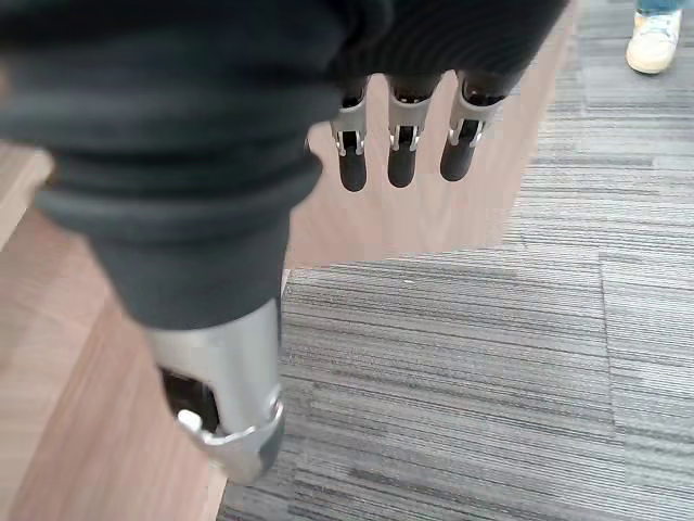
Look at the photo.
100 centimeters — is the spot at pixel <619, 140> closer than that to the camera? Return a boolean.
true
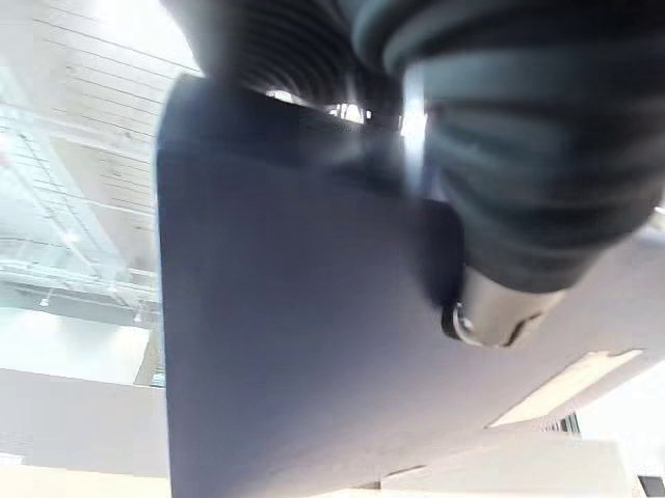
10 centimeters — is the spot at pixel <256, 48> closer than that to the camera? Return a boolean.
true
